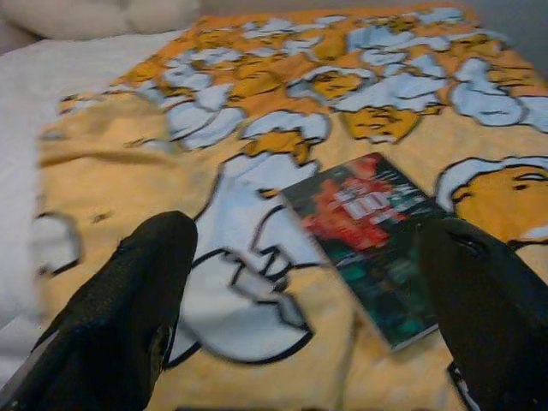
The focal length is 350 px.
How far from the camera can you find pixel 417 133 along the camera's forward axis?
19.43 inches

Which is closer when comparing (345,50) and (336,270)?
(336,270)

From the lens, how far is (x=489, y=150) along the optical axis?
44.3cm

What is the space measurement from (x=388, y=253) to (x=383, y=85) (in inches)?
16.35

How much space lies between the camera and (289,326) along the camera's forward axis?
0.295 m

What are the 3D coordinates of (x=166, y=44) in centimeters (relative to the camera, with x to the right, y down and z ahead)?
(-35.2, -53.5, 113.6)

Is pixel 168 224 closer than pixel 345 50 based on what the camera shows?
Yes

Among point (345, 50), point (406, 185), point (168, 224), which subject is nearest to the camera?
point (168, 224)

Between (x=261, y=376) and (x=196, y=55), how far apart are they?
2.898ft

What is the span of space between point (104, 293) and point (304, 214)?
0.313 m

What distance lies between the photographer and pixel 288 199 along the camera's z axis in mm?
386

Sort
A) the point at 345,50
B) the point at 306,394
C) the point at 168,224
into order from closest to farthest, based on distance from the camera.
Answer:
the point at 168,224
the point at 306,394
the point at 345,50

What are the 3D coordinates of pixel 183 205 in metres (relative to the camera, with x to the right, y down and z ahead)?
(-0.098, -0.004, 0.379)

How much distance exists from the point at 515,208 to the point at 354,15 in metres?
0.957

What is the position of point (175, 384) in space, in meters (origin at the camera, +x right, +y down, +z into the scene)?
(-0.080, 0.141, 0.283)

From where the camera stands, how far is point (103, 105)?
20.46 inches

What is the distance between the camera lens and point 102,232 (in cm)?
33.4

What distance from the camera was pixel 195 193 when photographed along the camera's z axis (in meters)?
0.394

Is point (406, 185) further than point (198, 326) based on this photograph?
Yes

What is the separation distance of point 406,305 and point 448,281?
22.9cm

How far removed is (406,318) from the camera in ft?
0.942

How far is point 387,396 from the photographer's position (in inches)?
10.69

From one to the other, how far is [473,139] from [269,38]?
2.340 feet
